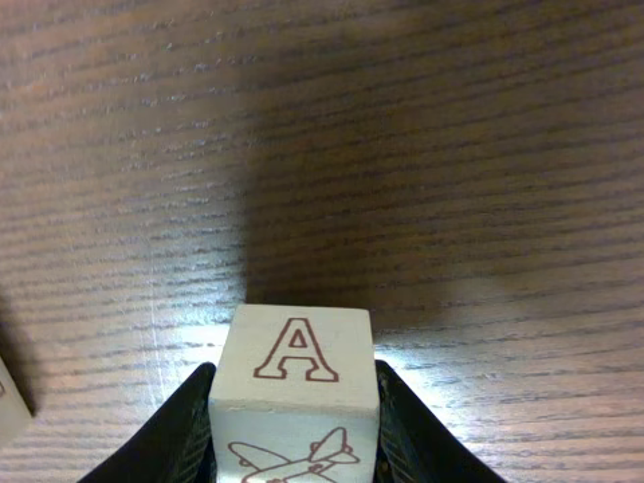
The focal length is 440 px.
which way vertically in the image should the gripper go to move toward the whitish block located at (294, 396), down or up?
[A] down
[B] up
B
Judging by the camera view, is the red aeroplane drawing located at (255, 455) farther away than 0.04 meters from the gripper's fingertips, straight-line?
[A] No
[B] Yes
A
